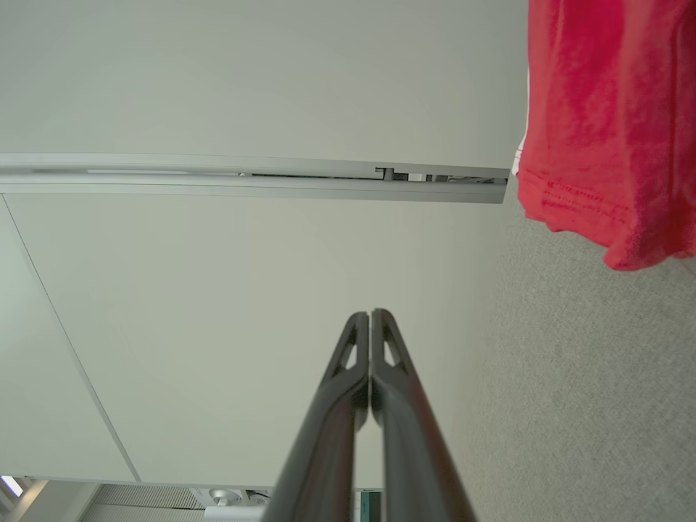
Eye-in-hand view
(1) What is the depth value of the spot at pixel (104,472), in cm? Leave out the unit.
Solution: 105.5
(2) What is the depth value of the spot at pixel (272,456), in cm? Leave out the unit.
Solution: 98.1
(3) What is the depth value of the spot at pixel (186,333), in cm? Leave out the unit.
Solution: 84.9
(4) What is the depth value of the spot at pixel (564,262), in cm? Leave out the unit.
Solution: 23.7
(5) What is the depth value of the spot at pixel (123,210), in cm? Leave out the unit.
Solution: 75.0
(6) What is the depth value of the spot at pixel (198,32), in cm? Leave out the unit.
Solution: 61.5
